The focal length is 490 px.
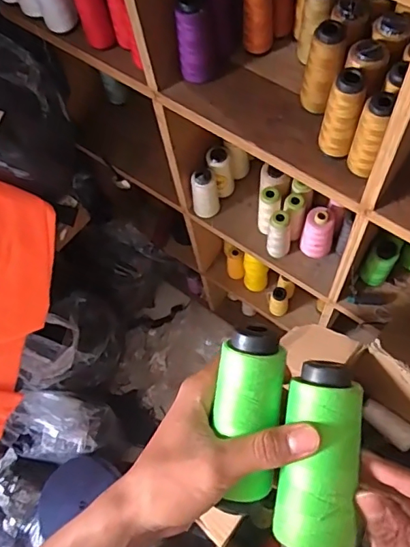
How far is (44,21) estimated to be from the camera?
734mm

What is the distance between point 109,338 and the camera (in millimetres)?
1332

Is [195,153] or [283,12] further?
[195,153]

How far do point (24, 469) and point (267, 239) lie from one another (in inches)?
35.77

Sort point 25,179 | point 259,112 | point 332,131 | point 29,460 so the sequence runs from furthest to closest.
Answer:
point 29,460 → point 25,179 → point 259,112 → point 332,131

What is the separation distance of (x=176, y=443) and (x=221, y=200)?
2.318 feet

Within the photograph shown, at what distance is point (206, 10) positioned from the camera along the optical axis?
624 mm

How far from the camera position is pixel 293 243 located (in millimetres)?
907

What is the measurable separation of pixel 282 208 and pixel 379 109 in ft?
1.140

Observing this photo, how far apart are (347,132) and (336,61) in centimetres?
8.4

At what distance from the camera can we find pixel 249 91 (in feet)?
2.257

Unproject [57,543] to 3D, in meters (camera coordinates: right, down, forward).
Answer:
(-0.092, 0.168, 0.310)

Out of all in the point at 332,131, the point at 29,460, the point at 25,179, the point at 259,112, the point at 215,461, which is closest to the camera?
the point at 215,461

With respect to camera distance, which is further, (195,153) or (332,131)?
(195,153)

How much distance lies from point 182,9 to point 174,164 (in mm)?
279

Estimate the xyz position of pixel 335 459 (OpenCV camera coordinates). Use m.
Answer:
(0.076, 0.108, 0.279)

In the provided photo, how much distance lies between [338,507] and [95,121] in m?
0.963

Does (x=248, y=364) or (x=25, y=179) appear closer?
(x=248, y=364)

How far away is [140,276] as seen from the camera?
53.94 inches

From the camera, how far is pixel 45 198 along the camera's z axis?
2.920ft

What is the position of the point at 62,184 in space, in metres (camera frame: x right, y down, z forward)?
(-0.260, -0.163, 0.913)

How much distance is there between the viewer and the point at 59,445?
125.4 centimetres

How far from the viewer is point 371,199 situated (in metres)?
0.567
